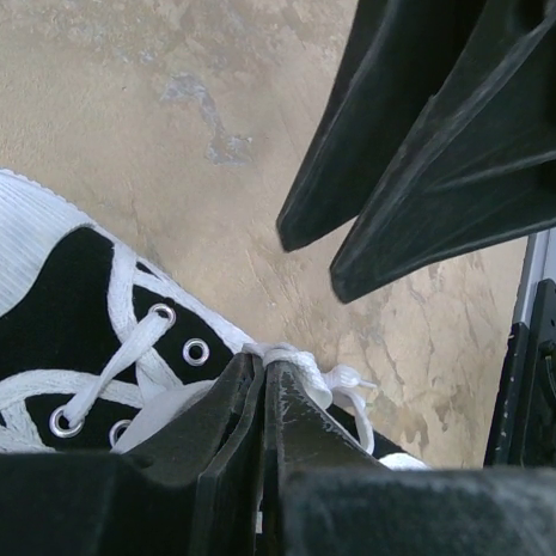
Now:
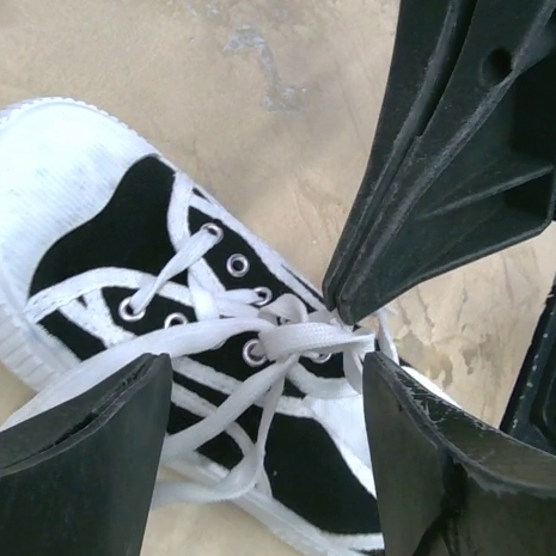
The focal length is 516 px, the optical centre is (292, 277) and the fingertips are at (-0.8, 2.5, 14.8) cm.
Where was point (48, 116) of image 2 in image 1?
out of view
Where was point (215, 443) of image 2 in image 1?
out of view
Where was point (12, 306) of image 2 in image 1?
out of view
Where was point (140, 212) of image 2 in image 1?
[72, 296]
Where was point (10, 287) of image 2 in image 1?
out of view
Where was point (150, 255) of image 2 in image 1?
[86, 349]
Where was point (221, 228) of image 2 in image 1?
[174, 309]
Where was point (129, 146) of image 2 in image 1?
[56, 216]
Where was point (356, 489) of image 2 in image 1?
out of view
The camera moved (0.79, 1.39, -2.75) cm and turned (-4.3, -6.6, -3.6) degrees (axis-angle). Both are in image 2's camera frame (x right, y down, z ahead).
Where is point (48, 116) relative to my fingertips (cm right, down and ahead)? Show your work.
Same point in image 1: out of view, so can't triangulate
Depth by eye ≈ 17.4 cm
Right of the camera = (x - centre x) · depth / focal length = (48 - 292) · 17.4 / 516 = -8.2 cm
Down from the camera = (y - centre y) · depth / focal length = (116 - 277) · 17.4 / 516 = -5.4 cm
From the fingertips = (right, down, depth) - fingertips = (-8.2, -5.4, 17.4) - (-0.8, 2.5, 14.8) = (-7.4, -7.9, 2.6) cm
Between the fingers? no
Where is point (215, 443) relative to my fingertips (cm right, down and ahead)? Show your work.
Same point in image 1: out of view, so can't triangulate
Depth by eye ≈ 17.1 cm
Right of the camera = (x - centre x) · depth / focal length = (215 - 292) · 17.1 / 516 = -2.6 cm
Down from the camera = (y - centre y) · depth / focal length = (443 - 277) · 17.1 / 516 = 5.5 cm
From the fingertips = (right, down, depth) - fingertips = (-2.6, 5.5, 17.1) - (-0.8, 2.5, 14.8) = (-1.8, 3.0, 2.3) cm
Between the fingers? no
